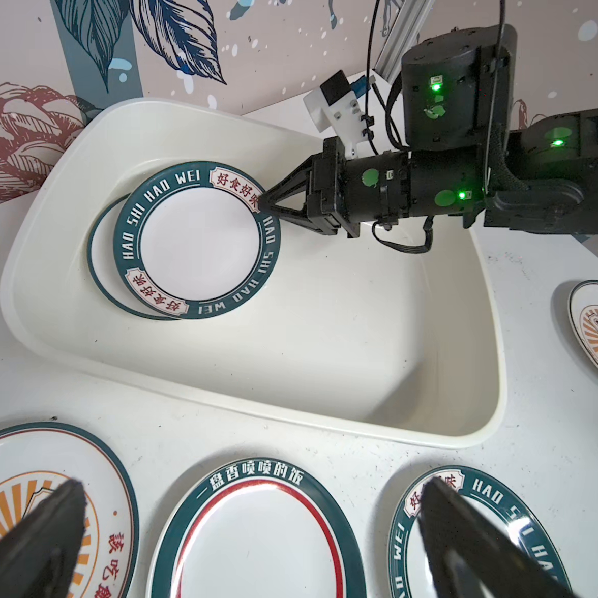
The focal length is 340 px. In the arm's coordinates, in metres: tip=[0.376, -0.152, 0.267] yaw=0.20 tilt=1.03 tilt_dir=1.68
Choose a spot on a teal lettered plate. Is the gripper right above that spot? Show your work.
Teal lettered plate: pixel (198, 242)
Where the gripper would land: (204, 518)
Error right in the picture ≈ -0.025 m
Error up in the picture ≈ 0.253 m
Picture right, in the arm's axes = (cos(yaw), sin(yaw)) = (cos(0.20), sin(0.20)) = (0.980, 0.199)
Picture up, in the arm's axes = (-sin(yaw), cos(yaw)) = (-0.199, 0.980)
Move = error right × picture right + error up × picture up = -0.025 × (0.980, 0.199) + 0.253 × (-0.199, 0.980) = (-0.075, 0.243) m
Target = tip + move = (0.376, -0.152) + (-0.075, 0.243) = (0.301, 0.091) m
Distance to move = √((-0.075)² + 0.243²) = 0.254 m
Lined up (within 0.02 m)? 0.254 ≥ 0.02, so no
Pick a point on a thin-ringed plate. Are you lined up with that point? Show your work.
Thin-ringed plate: pixel (259, 547)
Where the gripper would land: (204, 518)
Error right in the picture ≈ 0.050 m
Error up in the picture ≈ -0.021 m
Picture right, in the arm's axes = (cos(yaw), sin(yaw)) = (cos(0.20), sin(0.20)) = (0.980, 0.199)
Picture up, in the arm's axes = (-sin(yaw), cos(yaw)) = (-0.199, 0.980)
Move = error right × picture right + error up × picture up = 0.050 × (0.980, 0.199) + (-0.021) × (-0.199, 0.980) = (0.053, -0.011) m
Target = tip + move = (0.376, -0.152) + (0.053, -0.011) = (0.429, -0.163) m
Distance to move = √(0.053² + (-0.011)²) = 0.054 m
Lined up (within 0.02 m)? 0.054 ≥ 0.02, so no
